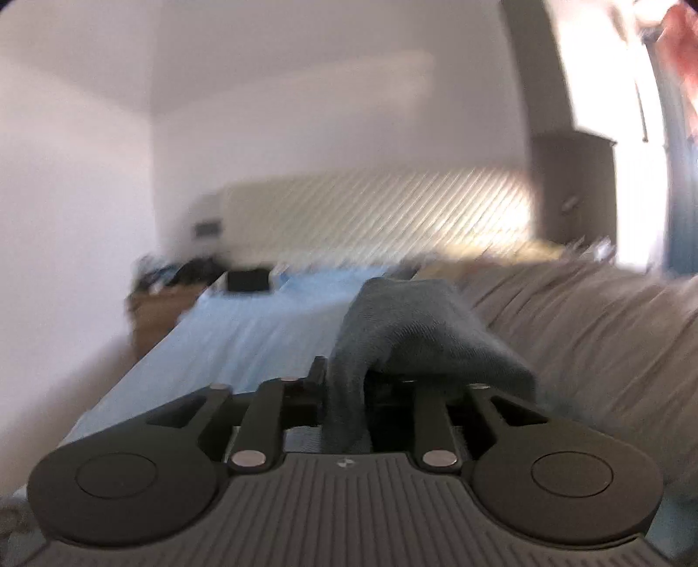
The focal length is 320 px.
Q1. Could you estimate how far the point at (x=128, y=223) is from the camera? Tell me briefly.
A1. About 1.32 m from the camera.

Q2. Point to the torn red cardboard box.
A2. I can't answer that: there isn't a torn red cardboard box in the photo.

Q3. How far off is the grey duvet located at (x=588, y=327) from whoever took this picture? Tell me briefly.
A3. 0.36 m or so.

